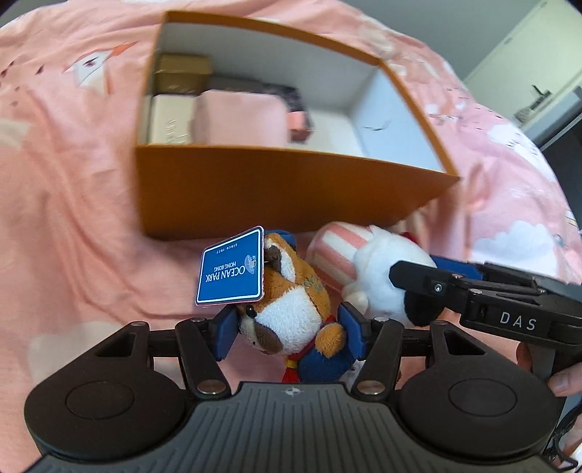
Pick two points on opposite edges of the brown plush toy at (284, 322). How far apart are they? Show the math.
Actual size ≈ 4.8 cm
Edges: (256, 347), (324, 287)
Apparent size = √((324 − 256)² + (347 − 287)²) = 91 px
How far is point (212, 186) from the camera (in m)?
0.16
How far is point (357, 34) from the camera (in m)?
0.48
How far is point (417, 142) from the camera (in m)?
0.29
